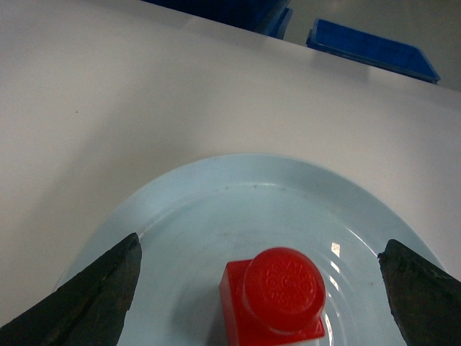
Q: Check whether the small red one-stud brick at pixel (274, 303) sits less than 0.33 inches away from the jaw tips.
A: nope
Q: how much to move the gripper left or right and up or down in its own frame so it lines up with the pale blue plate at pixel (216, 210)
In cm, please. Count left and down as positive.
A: [2.0, 2.8]
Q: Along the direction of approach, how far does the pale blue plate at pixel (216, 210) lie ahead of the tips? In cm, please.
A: 5.7
